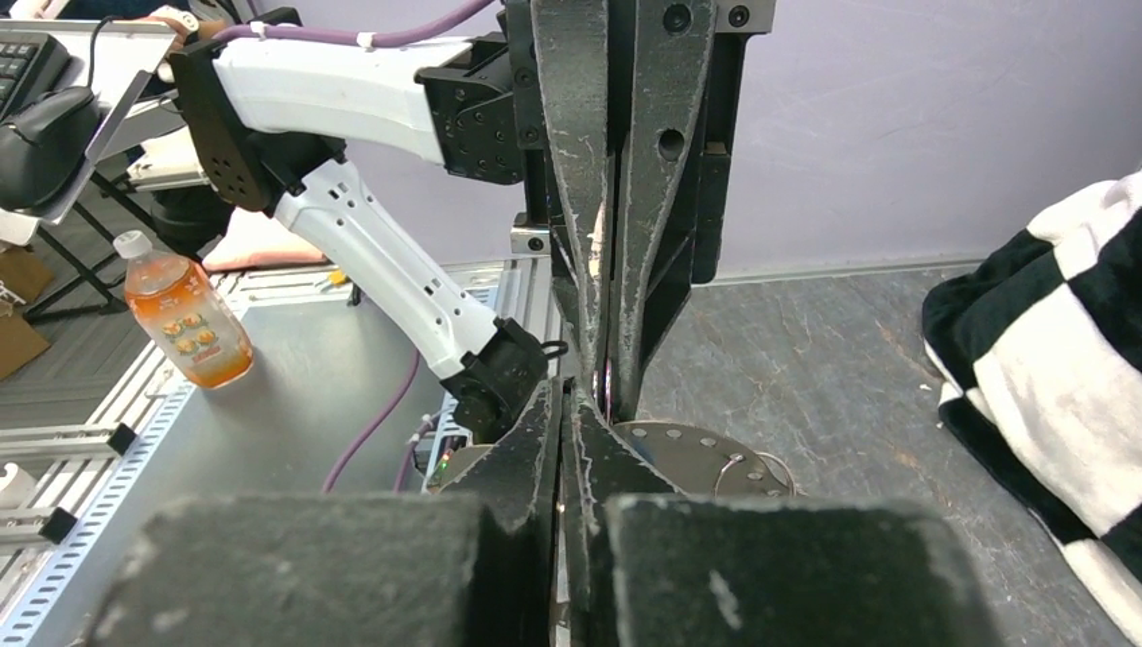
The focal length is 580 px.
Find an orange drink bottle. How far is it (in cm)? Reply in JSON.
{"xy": [182, 317], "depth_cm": 64.7}
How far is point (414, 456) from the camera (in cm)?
61.0
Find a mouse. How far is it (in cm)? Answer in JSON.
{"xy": [47, 128], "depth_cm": 40.9}
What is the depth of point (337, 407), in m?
0.677
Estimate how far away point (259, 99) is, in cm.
37.5
